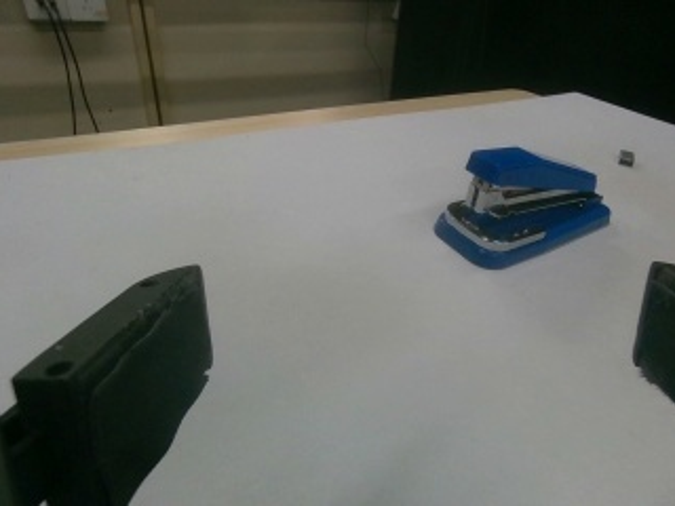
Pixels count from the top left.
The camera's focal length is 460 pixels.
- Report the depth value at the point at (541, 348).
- 21.4 cm
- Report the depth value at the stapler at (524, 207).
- 27.8 cm
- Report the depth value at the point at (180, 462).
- 16.1 cm
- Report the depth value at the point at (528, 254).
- 27.4 cm
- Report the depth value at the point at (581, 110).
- 56.9 cm
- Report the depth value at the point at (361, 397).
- 18.7 cm
